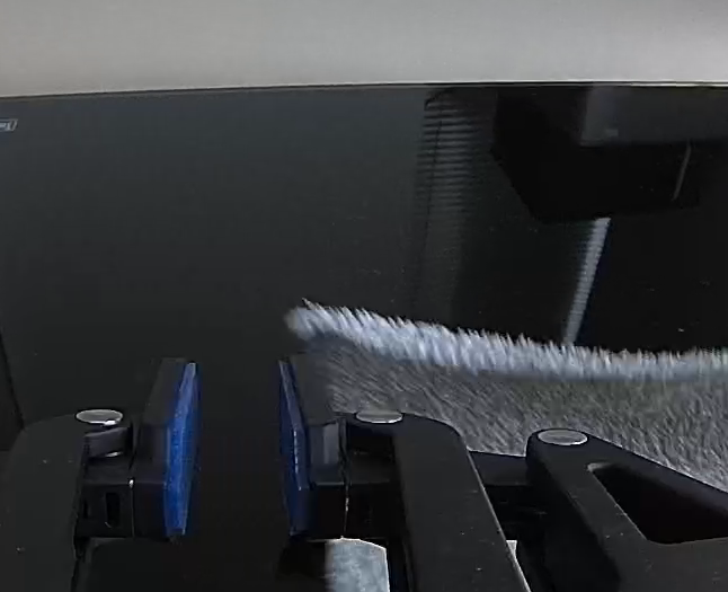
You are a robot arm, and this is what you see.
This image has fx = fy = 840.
How far does the spot at pixel (518, 241) lie from the point of view of this shot in centimeters? 30.6
Measure the spot at pixel (251, 363) to the spot at pixel (518, 241), straight line. Use centimeters. 11.3
How far off is the spot at pixel (3, 432) from whoever took this picture in centimeters? 21.8
The spot at pixel (426, 173) — depth in centimeters? 33.9
What is the range offset of the spot at pixel (273, 230) behind the spot at pixel (251, 363) in centimeters? 5.1
distance camera the spot at pixel (24, 255)
Use centimeters. 27.9
Straight-line distance, the spot at pixel (273, 230) to the spot at pixel (3, 432) in centimeters? 12.3
How far is the spot at pixel (641, 227) to the spot at pixel (24, 255) in centimeters? 23.2
